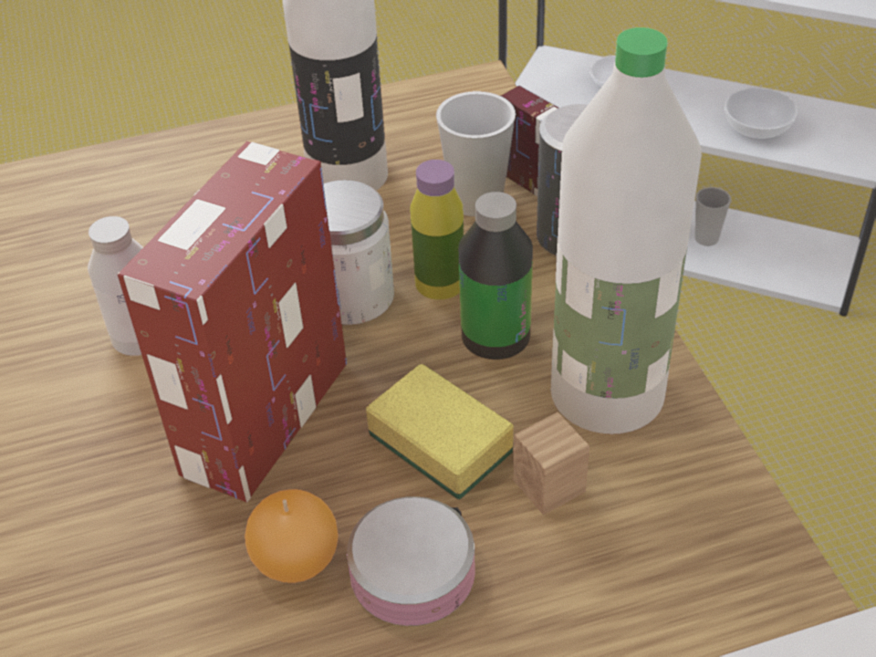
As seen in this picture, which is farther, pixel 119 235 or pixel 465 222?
pixel 465 222

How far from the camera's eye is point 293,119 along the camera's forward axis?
1201 millimetres

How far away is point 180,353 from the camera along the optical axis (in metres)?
0.773

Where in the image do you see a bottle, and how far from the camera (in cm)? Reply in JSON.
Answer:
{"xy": [495, 280], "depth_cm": 89.9}

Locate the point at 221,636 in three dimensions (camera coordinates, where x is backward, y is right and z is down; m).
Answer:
(-0.793, -0.143, 0.203)

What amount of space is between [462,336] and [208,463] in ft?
0.771

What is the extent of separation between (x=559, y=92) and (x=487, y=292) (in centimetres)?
142.5

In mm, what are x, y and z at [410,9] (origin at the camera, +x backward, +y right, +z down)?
(-3085, -72, -819)

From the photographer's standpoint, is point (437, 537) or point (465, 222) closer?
point (437, 537)

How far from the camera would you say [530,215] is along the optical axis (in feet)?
3.555

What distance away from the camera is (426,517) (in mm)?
812

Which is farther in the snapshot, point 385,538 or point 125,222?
point 125,222

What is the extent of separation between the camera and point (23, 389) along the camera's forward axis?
955 mm

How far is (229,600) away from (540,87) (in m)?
1.630

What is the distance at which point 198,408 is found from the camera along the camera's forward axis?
0.809m

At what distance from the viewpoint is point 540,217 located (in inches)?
40.46

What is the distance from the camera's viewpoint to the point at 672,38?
9.666 feet

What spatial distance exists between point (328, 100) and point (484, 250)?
23.5cm
